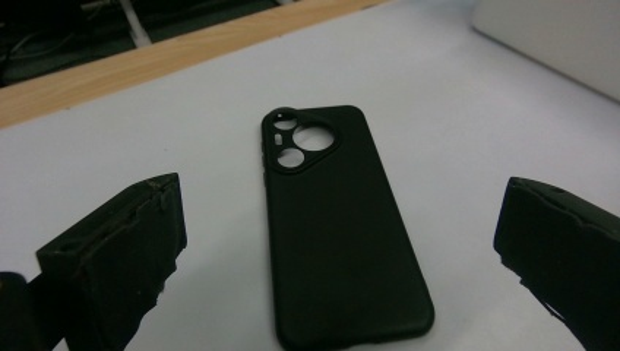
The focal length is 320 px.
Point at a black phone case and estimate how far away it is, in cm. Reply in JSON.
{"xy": [351, 297], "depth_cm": 15.6}
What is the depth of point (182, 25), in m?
1.571
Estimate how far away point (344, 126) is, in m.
0.229
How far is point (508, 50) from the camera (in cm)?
31.2
